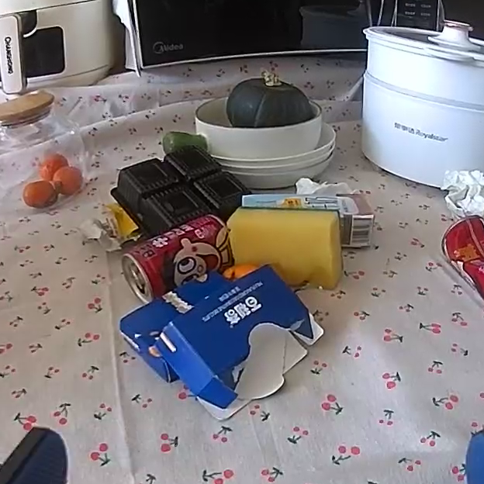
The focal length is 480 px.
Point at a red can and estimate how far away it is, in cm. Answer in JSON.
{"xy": [192, 249], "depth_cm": 37.8}
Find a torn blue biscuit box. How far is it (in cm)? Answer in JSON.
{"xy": [222, 337], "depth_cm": 30.8}
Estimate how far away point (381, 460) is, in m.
0.264
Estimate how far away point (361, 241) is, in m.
0.431
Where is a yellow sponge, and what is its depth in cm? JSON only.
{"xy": [300, 242], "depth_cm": 37.0}
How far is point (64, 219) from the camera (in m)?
0.506
